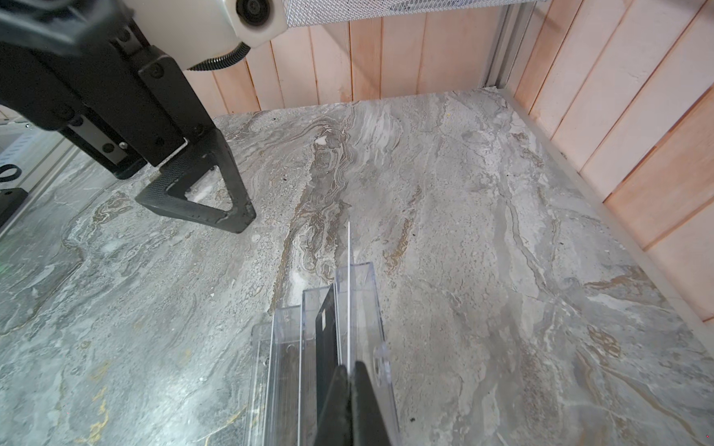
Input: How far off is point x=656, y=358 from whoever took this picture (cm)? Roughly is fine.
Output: approximately 22 cm
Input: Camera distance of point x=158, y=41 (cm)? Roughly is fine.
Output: approximately 15 cm
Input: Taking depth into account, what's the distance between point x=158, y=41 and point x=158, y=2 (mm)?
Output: approximately 18 mm
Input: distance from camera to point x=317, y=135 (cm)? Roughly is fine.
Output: approximately 42 cm
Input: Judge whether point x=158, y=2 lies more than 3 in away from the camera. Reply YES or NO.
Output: YES
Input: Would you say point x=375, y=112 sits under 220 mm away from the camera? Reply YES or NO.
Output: NO
